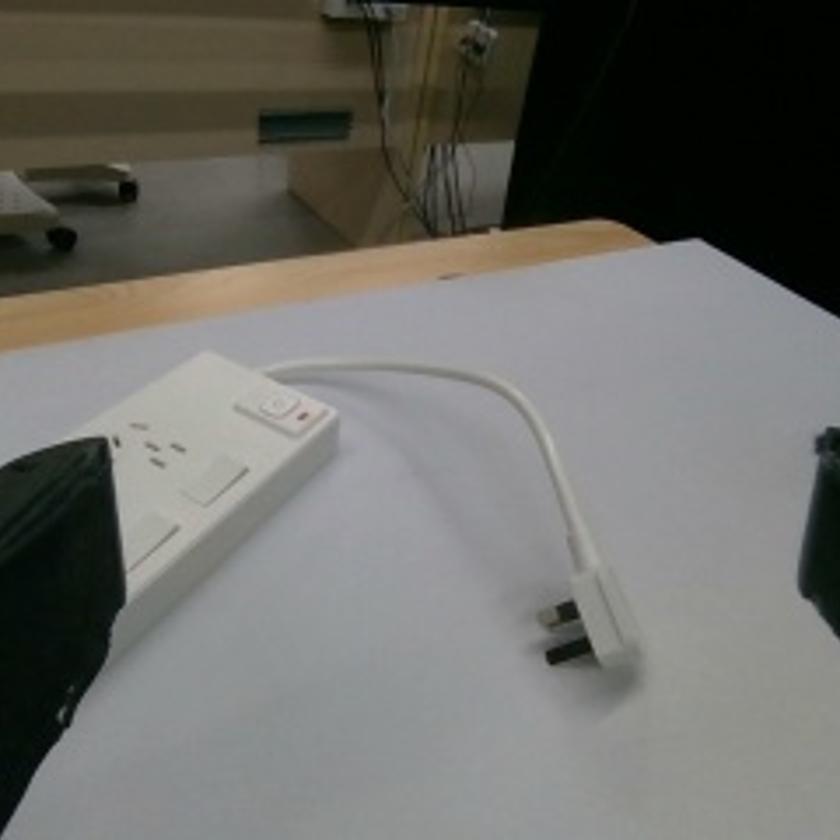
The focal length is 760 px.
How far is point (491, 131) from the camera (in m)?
1.781
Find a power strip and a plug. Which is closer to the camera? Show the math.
Power strip: at (218, 435), depth ≈ 34.6 cm
Plug: at (596, 610), depth ≈ 28.5 cm
Compare the depths: 28.5 < 34.6
Answer: plug
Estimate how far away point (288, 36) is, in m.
1.415
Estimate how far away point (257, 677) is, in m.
0.280
